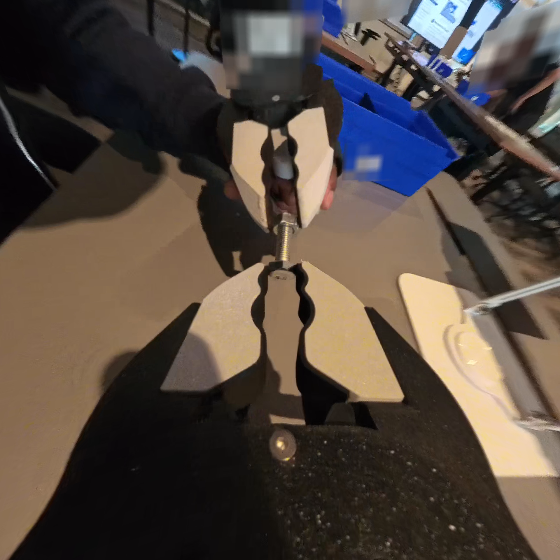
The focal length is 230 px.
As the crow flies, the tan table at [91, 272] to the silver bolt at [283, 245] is 16.2 cm.
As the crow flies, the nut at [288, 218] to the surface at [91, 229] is 18.3 cm.
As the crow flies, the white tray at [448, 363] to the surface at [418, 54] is 477.7 cm.
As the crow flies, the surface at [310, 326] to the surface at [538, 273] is 378.1 cm.
